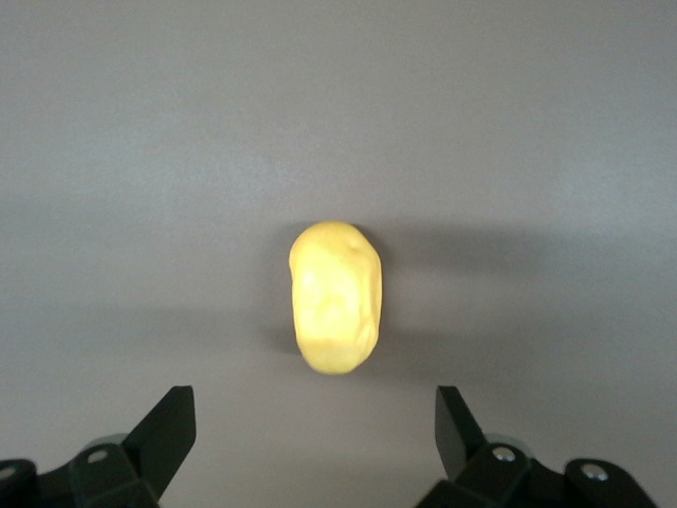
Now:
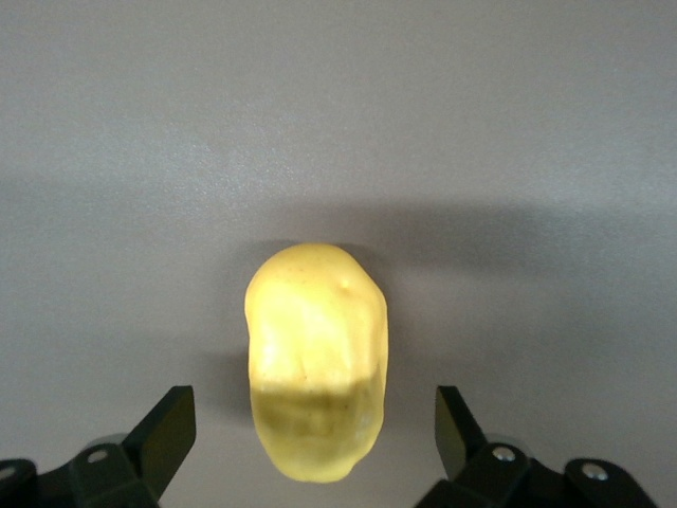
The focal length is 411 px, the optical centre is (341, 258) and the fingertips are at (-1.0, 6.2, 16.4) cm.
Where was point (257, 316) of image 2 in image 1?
[298, 265]
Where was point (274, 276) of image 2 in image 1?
[309, 239]
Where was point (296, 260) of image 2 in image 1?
[323, 230]
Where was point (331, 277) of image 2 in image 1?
[345, 240]
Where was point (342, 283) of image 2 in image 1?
[352, 244]
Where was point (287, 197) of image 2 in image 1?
[314, 192]
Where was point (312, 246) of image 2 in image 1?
[332, 222]
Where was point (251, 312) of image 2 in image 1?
[294, 263]
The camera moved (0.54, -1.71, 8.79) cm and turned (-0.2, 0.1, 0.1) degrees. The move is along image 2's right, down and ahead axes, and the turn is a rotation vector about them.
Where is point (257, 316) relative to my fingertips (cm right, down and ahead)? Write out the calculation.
Same point in image 1: (298, 265)
Lens distortion: small
Without the rotation = (298, 265) rotated by (0.2, -0.1, -0.1) degrees = (297, 264)
Shift in y = 264 − 316 = -52 px
Pixels from centre = 264 − 258 = 6 px
Depth = (focal length × move down − pixels from centre × move ahead) / shift = (411 × (-1.71) − 6 × 8.79) / (-52) = (-702.81 − 52.74) / (-52) = -755.55 / (-52) = 14.5 cm
Right of the camera = (x − centre x) × depth / focal length = (257 − 341) × 14.5 / 411 = -3.0 cm
Down from the camera = (y − centre y) × depth / focal length = (316 − 258) × 14.5 / 411 = 2.0 cm
From the fingertips = (right, down, depth) − fingertips = (-3.0, 2.0, 14.5) − (-1.0, 6.2, 16.4) = (-2.0, -4.2, -1.9) cm
Between the fingers? no
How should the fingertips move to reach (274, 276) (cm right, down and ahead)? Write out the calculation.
Same point in image 1: (309, 239)
Lens distortion: small
Without the rotation = (309, 239) rotated by (0.2, -0.1, -0.1) degrees = (308, 238)
Shift in y = 238 − 276 = -38 px
Pixels from centre = 238 − 258 = -20 px
Depth = (focal length × move down − pixels from centre × move ahead) / shift = (411 × (-1.71) − (-20) × 8.79) / (-38) = (-702.81 − (-175.8)) / (-38) = -527.01 / (-38) = 13.9 cm
Right of the camera = (x − centre x) × depth / focal length = (274 − 341) × 13.9 / 411 = -2.3 cm
Down from the camera = (y − centre y) × depth / focal length = (276 − 258) × 13.9 / 411 = 0.6 cm
From the fingertips = (right, down, depth) − fingertips = (-2.3, 0.6, 13.9) − (-1.0, 6.2, 16.4) = (-1.3, -5.6, -2.5) cm
Between the fingers? no
